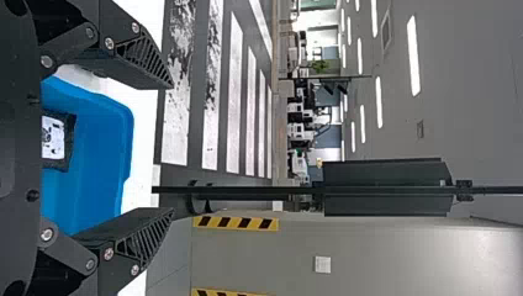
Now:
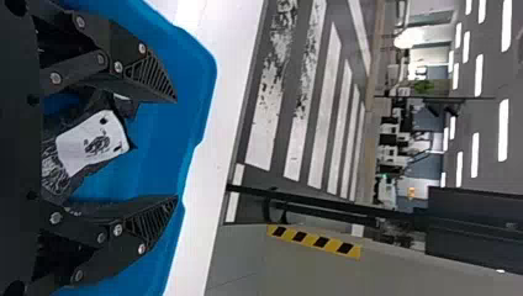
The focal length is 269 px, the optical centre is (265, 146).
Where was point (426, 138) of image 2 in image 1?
[326, 112]
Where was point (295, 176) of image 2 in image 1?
[213, 166]
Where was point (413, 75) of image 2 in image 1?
[311, 56]
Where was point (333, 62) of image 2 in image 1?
[237, 51]
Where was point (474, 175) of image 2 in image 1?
[363, 141]
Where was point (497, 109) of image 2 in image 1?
[374, 85]
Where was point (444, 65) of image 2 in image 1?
[335, 46]
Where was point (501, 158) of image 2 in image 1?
[379, 125]
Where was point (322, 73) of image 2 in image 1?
[227, 63]
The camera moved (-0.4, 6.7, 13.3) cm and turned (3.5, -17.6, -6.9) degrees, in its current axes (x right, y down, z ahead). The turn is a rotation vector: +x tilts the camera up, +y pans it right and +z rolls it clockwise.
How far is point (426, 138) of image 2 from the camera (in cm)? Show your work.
In image 1: (326, 112)
Lens distortion: small
Without the rotation = (326, 112) rotated by (-3.5, 17.6, 6.9) degrees = (425, 139)
Shift in x = 425 - 426 = -1 px, too small to triangulate
Estimated depth: about 965.3 cm
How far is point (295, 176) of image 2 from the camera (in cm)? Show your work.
In image 1: (213, 166)
Lens distortion: small
Without the rotation = (213, 166) rotated by (-3.5, 17.6, 6.9) degrees = (293, 181)
Shift in y = 181 - 176 = 5 px, too small to triangulate
Estimated depth: about 284.7 cm
